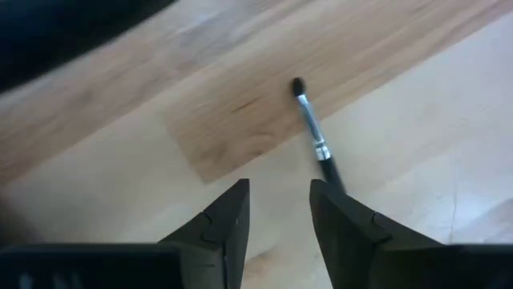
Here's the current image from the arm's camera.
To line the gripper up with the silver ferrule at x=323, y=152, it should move 2 centimetres right and 1 centimetre up.
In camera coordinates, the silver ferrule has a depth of 12 centimetres.
